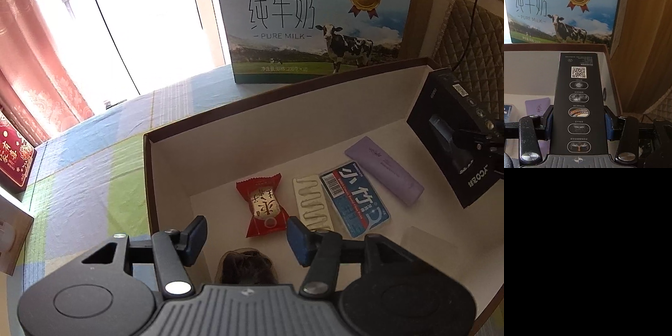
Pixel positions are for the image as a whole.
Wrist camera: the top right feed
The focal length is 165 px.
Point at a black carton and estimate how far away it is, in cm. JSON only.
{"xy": [579, 93], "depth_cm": 13.2}
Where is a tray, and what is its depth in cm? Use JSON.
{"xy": [512, 49], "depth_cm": 23.3}
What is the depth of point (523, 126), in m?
0.081
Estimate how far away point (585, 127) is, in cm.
10.7
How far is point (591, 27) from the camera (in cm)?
30.6
